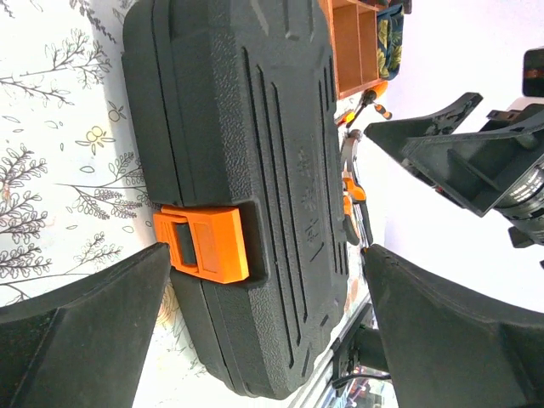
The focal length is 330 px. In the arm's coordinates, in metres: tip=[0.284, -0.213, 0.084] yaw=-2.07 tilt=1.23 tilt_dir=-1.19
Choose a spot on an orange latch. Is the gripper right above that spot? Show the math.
Orange latch: pixel (219, 259)
Spot straight below the gripper: (237, 246)
Error right in the image ≈ -0.005 m
Error up in the image ≈ -0.006 m
Image right, in the arm's axes = (cos(yaw), sin(yaw)) = (cos(-2.07), sin(-2.07)) = (-0.479, -0.878)
Image up, in the arm's axes = (-sin(yaw), cos(yaw)) = (0.878, -0.479)
Move = error right · image right + error up · image up = -0.005 · (-0.479, -0.878) + (-0.006) · (0.878, -0.479) = (-0.003, 0.007) m
New position = tip + move = (0.284, -0.213) + (-0.003, 0.007) = (0.281, -0.206) m
Length of the move = √((-0.003)² + 0.007²) = 0.008 m
Lined up (within 0.02 m)? 0.008 < 0.02, so yes
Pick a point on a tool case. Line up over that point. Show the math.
Tool case: pixel (229, 78)
Spot straight below the gripper: (237, 246)
Error right in the image ≈ -0.016 m
Error up in the image ≈ 0.072 m
Image right, in the arm's axes = (cos(yaw), sin(yaw)) = (cos(-2.07), sin(-2.07)) = (-0.479, -0.878)
Image up, in the arm's axes = (-sin(yaw), cos(yaw)) = (0.878, -0.479)
Move = error right · image right + error up · image up = -0.016 · (-0.479, -0.878) + 0.072 · (0.878, -0.479) = (0.071, -0.020) m
New position = tip + move = (0.284, -0.213) + (0.071, -0.020) = (0.355, -0.233) m
Length of the move = √(0.071² + (-0.020)²) = 0.074 m
Already lined up (within 0.02 m)? 0.074 ≥ 0.02, so no
